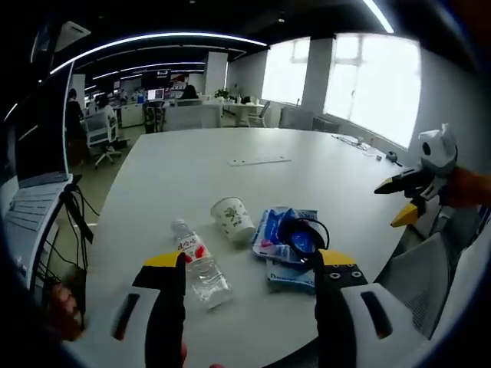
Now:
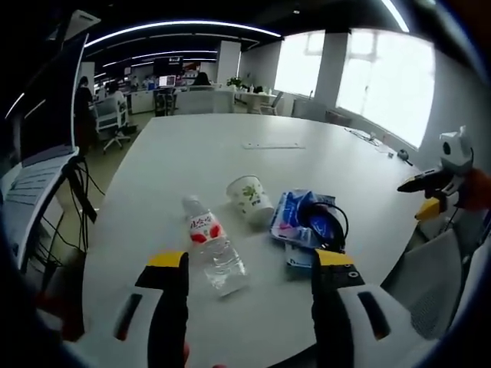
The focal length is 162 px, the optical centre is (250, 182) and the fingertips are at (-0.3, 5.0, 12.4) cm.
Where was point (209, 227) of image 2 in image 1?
[194, 248]
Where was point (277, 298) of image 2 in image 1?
[260, 309]
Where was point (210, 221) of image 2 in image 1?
[195, 243]
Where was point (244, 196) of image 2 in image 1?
[226, 217]
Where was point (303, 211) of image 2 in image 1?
[284, 228]
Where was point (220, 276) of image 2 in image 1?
[207, 291]
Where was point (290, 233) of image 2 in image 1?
[270, 250]
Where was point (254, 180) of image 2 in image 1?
[235, 201]
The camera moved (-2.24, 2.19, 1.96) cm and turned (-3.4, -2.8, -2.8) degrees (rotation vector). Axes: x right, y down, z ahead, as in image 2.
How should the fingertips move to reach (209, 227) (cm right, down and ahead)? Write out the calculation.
Same point in image 1: (194, 248)
Lens distortion: small
Without the rotation = (194, 248) rotated by (3.4, 2.8, 2.8) degrees = (201, 234)
Parallax in x = 201 − 209 = -8 px, too small to triangulate
Depth by eye ≈ 21.1 cm
Right of the camera ≈ -5.6 cm
Down from the camera ≈ 6.1 cm
Offset = (right, down, depth) − fingertips = (-5.6, 6.1, 21.1) − (-0.3, 5.0, 12.4) = (-5.3, 1.1, 8.7) cm
Between the fingers? no
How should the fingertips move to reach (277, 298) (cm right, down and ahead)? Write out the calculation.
Same point in image 1: (260, 309)
Lens distortion: too large to triangulate
Depth by eye ≈ 18.2 cm
Right of the camera ≈ 3.8 cm
Down from the camera ≈ 16.3 cm
Offset = (right, down, depth) − fingertips = (3.8, 16.3, 18.2) − (-0.3, 5.0, 12.4) = (4.1, 11.3, 5.8) cm
Between the fingers? no
